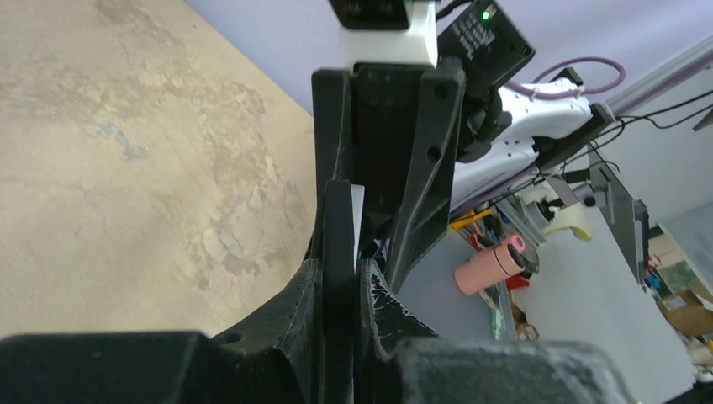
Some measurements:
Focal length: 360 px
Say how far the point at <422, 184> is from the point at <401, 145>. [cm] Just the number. 4.0
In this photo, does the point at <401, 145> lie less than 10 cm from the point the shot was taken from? no
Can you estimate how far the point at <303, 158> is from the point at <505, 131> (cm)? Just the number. 35.7
